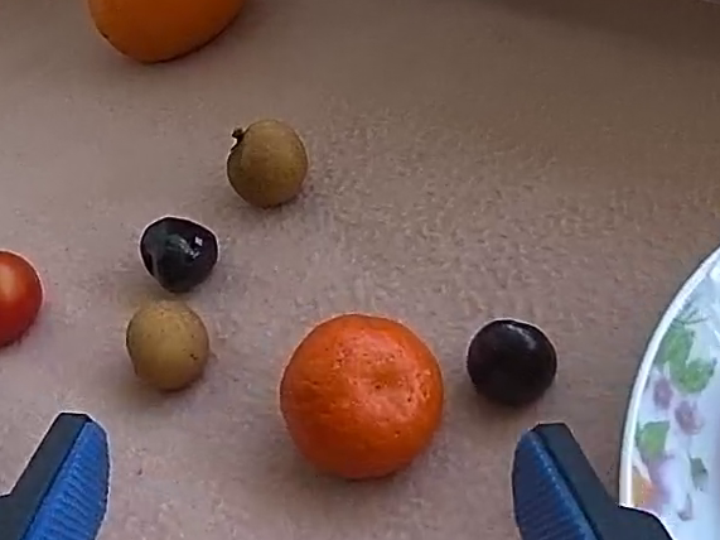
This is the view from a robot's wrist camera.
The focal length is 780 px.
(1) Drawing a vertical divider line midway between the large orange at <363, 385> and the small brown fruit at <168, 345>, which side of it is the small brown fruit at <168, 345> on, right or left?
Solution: left
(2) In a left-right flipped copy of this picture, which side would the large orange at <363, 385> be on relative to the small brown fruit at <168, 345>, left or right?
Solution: left
